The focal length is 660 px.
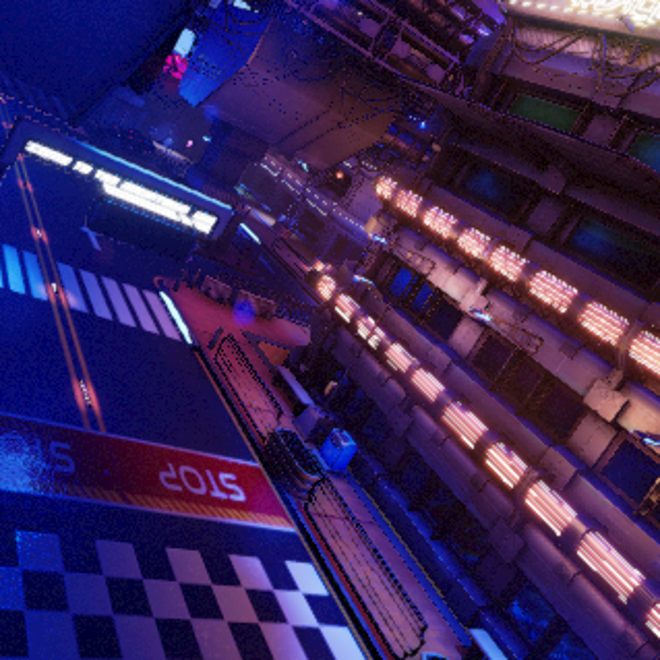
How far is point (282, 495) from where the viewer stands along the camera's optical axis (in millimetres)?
21204

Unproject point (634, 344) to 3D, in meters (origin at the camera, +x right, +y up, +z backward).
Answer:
(7.36, -0.09, -18.28)

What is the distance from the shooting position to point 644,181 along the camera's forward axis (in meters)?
16.7

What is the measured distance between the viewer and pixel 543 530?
20139mm

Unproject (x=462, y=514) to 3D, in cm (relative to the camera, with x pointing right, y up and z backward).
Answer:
(374, -524, -2249)

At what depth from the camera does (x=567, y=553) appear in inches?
771

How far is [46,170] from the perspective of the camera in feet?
118

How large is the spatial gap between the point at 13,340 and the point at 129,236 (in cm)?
771

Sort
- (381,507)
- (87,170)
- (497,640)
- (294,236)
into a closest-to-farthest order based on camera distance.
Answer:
1. (87,170)
2. (497,640)
3. (381,507)
4. (294,236)

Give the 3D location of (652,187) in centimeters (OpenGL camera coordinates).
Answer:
(800, 381, -1786)

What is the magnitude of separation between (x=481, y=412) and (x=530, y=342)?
263 cm

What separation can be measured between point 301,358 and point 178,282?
673cm

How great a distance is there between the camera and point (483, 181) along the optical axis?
80.9 ft

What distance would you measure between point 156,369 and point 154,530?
783cm

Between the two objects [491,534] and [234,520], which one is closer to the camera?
[234,520]

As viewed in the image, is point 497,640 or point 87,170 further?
point 497,640

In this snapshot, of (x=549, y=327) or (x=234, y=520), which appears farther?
(x=549, y=327)

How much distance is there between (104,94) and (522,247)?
14.2m

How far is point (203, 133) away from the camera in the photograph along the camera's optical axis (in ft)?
221

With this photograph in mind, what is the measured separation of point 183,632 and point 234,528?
13.3 feet

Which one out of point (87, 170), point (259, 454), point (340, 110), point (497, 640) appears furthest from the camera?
point (340, 110)

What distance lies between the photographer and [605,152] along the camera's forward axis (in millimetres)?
16068

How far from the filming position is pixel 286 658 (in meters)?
15.8
